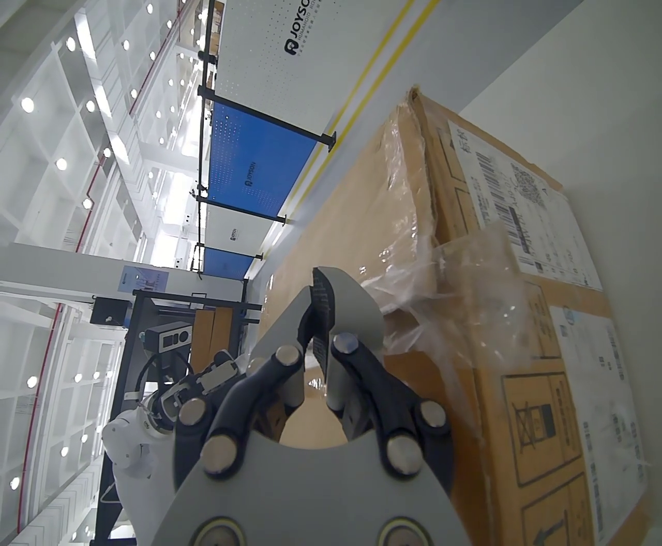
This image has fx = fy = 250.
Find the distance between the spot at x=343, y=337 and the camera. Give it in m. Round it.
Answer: Around 0.08 m.
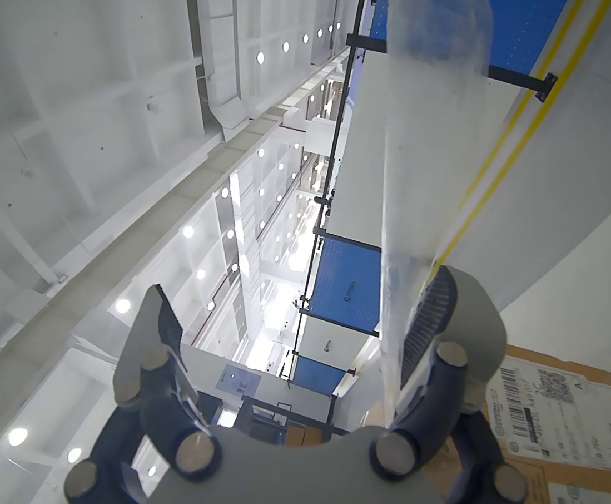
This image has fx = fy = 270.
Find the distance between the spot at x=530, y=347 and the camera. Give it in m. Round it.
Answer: Around 0.34 m.
